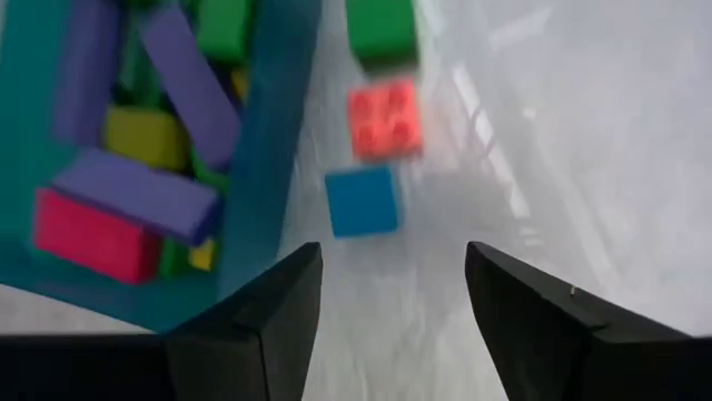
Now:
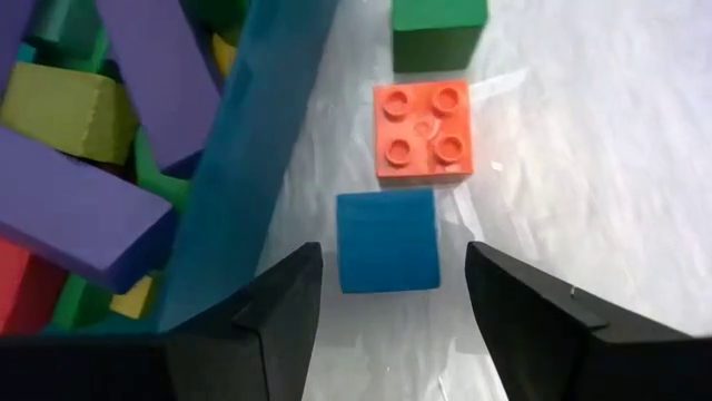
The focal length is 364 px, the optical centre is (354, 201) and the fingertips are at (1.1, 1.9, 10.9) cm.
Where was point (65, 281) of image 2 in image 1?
[162, 243]
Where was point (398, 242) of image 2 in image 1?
[367, 201]
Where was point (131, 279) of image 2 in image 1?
[200, 239]
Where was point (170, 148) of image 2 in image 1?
[214, 155]
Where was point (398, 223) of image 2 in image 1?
[366, 189]
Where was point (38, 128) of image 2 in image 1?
[129, 150]
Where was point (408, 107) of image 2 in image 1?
[370, 106]
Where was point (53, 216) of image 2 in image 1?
[151, 207]
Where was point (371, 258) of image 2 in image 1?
[351, 214]
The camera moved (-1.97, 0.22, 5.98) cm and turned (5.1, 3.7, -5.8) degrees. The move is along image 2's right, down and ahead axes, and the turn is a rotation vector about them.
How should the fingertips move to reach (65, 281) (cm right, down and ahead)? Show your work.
In image 1: (162, 243)
Lens distortion: small
With the camera's turn undone = (162, 243) rotated by (-5.1, -3.7, 5.8) degrees = (123, 256)
Shift in x = 123 - 65 = 58 px
Pixels from centre = 123 - 354 = -231 px
Depth = (focal length * move right - pixels from centre * move ahead) / shift = (364 * (-1.97) - (-231) * 5.98) / 58 = (-717.08 - (-1381.38)) / 58 = 664.3 / 58 = 11.5 cm
Right of the camera: about -9.3 cm
Down from the camera: about 2.5 cm
From the fingertips = (right, down, depth) - fingertips = (-9.3, 2.5, 11.5) - (1.1, 1.9, 10.9) = (-10.4, 0.6, 0.6) cm
Between the fingers? no
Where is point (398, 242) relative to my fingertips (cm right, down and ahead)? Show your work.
In image 1: (367, 201)
Lens distortion: small
With the camera's turn undone = (367, 201) rotated by (-5.1, -3.7, 5.8) degrees = (342, 234)
Shift in x = 342 - 398 = -56 px
Pixels from centre = 342 - 354 = -12 px
Depth = (focal length * move right - pixels from centre * move ahead) / shift = (364 * (-1.97) - (-12) * 5.98) / (-56) = (-717.08 - (-71.76)) / (-56) = -645.32 / (-56) = 11.5 cm
Right of the camera = (x - centre x) * depth / focal length = (398 - 354) * 11.5 / 364 = 1.4 cm
Down from the camera = (y - centre y) * depth / focal length = (242 - 201) * 11.5 / 364 = 1.3 cm
From the fingertips = (right, down, depth) - fingertips = (1.4, 1.3, 11.5) - (1.1, 1.9, 10.9) = (0.3, -0.6, 0.6) cm
Between the fingers? maybe
